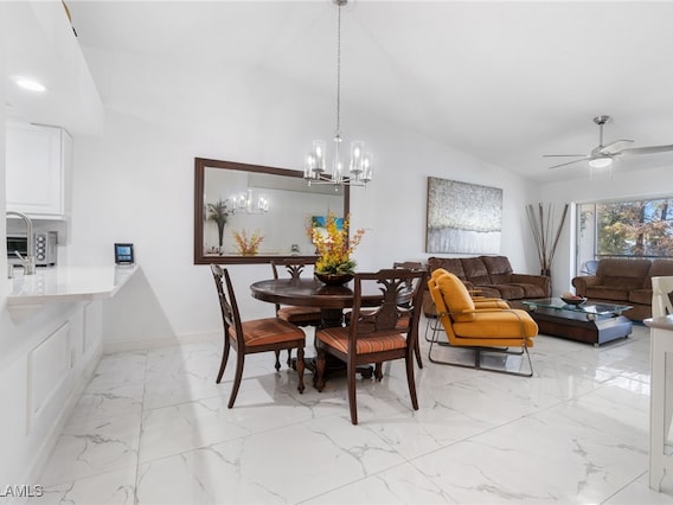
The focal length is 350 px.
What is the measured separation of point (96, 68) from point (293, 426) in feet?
12.0

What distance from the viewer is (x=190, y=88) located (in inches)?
145

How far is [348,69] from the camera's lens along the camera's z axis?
3.87 meters

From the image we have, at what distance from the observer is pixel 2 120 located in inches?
50.5

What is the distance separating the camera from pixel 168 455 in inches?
69.2

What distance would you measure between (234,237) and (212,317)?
925 millimetres

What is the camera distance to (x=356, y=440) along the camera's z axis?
1.90 meters

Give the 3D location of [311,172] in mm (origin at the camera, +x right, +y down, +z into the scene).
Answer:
(-223, -705, 3048)

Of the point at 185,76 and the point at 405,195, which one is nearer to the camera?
the point at 185,76

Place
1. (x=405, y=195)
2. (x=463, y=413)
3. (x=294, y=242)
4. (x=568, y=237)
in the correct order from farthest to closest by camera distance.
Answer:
(x=568, y=237)
(x=405, y=195)
(x=294, y=242)
(x=463, y=413)

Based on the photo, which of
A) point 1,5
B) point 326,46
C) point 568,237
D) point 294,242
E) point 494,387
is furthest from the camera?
point 568,237

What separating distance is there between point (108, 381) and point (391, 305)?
230 cm

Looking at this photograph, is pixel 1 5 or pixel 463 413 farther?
pixel 463 413

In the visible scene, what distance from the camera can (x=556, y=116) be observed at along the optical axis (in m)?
4.28

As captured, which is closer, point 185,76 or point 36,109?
point 36,109

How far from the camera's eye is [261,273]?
4.13 metres

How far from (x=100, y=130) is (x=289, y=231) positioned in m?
2.11

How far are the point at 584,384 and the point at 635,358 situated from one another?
115 centimetres

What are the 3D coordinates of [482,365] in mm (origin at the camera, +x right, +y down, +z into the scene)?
(1320, 1019, 3095)

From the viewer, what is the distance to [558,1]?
2619mm

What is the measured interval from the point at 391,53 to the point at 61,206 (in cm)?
332

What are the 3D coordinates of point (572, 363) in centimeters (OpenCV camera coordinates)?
(221, 103, 320)

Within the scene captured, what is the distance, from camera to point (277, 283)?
2841 millimetres
